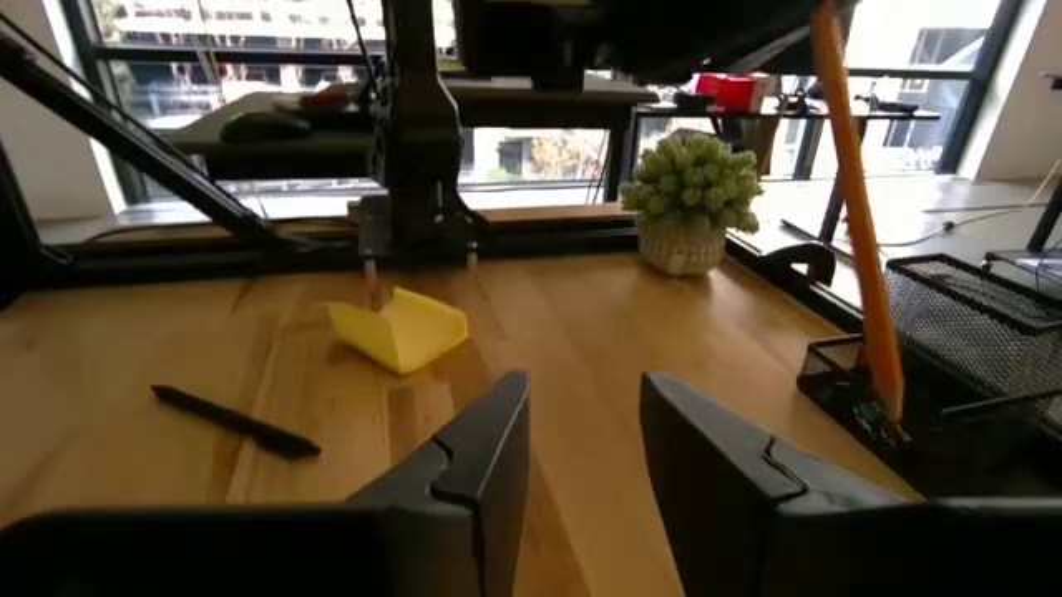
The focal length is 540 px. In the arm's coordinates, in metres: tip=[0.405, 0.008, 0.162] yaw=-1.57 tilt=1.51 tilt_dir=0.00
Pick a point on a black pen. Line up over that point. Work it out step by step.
Black pen: pixel (282, 441)
Spot straight below the gripper: below the image
Error right in the image ≈ -0.163 m
Error up in the image ≈ 0.170 m
Image right, in the arm's axes = (cos(yaw), sin(yaw)) = (cos(-1.57), sin(-1.57)) = (0.001, -1.000)
Image up, in the arm's axes = (-sin(yaw), cos(yaw)) = (1.000, 0.001)
Move = error right · image right + error up · image up = -0.163 · (0.001, -1.000) + 0.170 · (1.000, 0.001) = (0.170, 0.163) m
Goal = tip + move = (0.405, 0.008) + (0.170, 0.163) = (0.575, 0.171) m
Distance to move = √(0.170² + 0.163²) = 0.236 m
Lined up before moving (within 0.02 m)? 0.236 ≥ 0.02, so no
